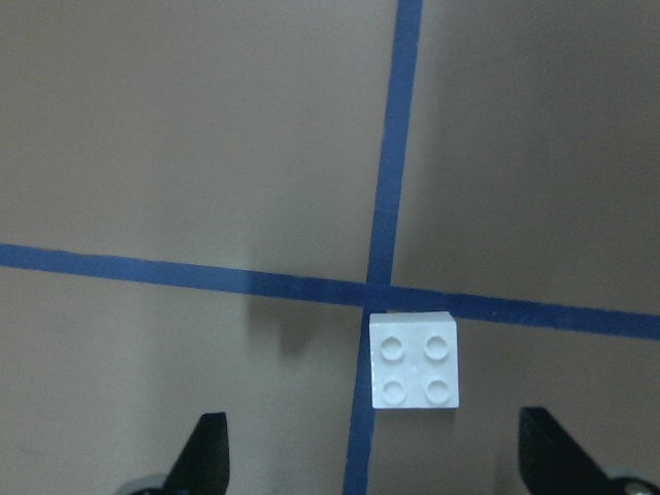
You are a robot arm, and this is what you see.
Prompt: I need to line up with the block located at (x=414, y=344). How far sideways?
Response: For the fingers to line up with the block located at (x=414, y=344), the hand should shift 1.3 centimetres right.

